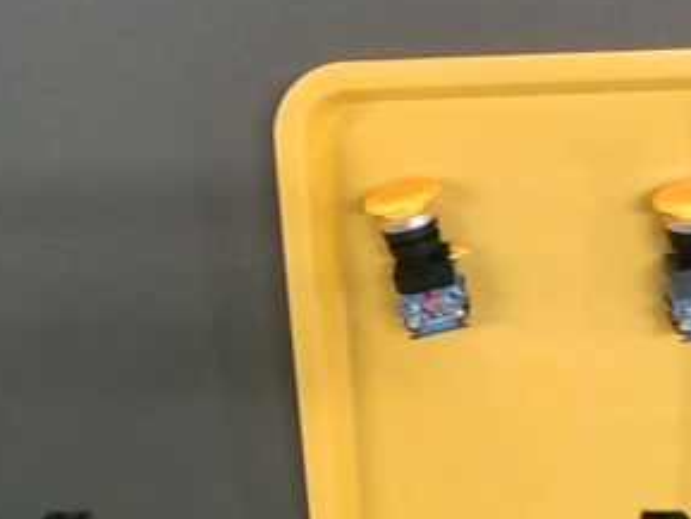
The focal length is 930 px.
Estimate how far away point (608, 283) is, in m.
0.507
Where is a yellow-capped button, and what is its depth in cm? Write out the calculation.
Position in the image: (395, 202)
Endpoints: (367, 211), (438, 187)
Size in the image = sqrt((438 - 367)^2 + (211 - 187)^2) = 75 px
Physical size: about 3.8 cm
Depth = focal length * physical size / size in the image = 930 * 3.8 / 75 = 47.1 cm
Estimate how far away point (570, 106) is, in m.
0.482
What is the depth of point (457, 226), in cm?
50.3
